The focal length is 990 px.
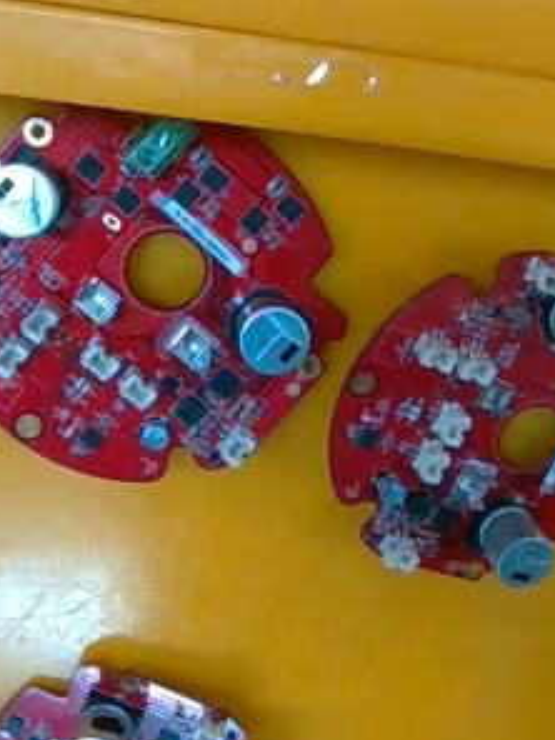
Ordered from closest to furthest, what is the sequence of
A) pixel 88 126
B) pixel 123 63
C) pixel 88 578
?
1. pixel 123 63
2. pixel 88 126
3. pixel 88 578

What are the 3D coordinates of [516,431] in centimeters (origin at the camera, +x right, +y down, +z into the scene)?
(6.2, 1.6, 25.4)

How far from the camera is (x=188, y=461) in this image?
26.0cm

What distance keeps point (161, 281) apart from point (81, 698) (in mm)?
128

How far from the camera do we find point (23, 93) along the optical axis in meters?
0.162

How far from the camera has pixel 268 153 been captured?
0.229 metres

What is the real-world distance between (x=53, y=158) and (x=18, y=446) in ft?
0.255

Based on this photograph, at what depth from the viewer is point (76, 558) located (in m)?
0.272

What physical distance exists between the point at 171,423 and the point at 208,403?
0.010 metres

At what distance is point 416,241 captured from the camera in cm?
23.9

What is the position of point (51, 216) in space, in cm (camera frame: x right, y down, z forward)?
(-4.8, -3.3, 21.1)

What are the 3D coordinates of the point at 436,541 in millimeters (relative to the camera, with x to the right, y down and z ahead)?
(42, 45, 260)

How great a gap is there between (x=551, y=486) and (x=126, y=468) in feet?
0.364

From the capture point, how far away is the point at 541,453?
0.258 m

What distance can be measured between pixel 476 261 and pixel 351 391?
1.77 inches

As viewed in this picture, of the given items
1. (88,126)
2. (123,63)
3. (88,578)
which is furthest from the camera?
(88,578)

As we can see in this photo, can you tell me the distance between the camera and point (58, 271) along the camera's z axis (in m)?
0.229

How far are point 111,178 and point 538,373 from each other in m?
0.114

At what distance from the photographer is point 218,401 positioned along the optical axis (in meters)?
0.242

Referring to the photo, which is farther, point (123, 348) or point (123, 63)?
point (123, 348)

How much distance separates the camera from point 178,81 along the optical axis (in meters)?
0.162

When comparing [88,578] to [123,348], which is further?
[88,578]
